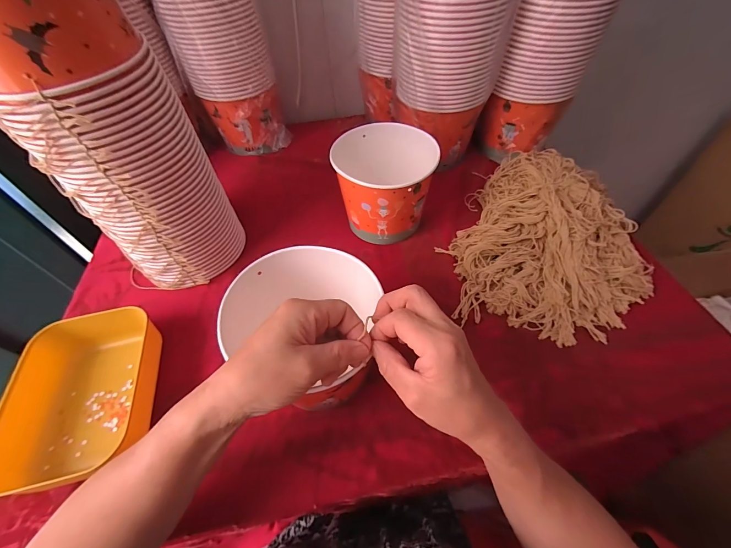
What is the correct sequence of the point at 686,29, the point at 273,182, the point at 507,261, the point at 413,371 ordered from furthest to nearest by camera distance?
the point at 686,29 → the point at 273,182 → the point at 507,261 → the point at 413,371

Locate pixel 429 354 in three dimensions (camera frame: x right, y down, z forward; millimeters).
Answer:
(47, 59, 228)

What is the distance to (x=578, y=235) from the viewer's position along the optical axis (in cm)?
43.8

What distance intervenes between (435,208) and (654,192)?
54.70 inches

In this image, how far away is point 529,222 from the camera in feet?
1.57

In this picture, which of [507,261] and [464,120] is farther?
[464,120]

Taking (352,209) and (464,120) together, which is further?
(464,120)

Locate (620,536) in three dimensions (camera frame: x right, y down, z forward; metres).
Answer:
(0.217, 0.224, 0.265)

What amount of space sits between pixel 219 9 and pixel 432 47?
13.82 inches

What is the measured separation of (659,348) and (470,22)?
1.879ft

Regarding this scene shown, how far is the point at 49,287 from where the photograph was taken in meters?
0.64

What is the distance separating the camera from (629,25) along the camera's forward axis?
1.38 metres

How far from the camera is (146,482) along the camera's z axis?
0.22m

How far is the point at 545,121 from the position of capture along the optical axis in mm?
574

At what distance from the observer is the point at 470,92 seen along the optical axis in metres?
0.52

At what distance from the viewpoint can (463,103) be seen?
0.53m

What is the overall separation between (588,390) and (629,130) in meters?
1.58

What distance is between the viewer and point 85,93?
0.29 metres

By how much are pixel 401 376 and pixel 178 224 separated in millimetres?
363

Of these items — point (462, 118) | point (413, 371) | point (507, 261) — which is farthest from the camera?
point (462, 118)

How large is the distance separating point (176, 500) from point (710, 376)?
66.3 cm

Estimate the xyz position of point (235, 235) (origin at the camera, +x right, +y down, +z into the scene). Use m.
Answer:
(-0.226, -0.067, 0.542)
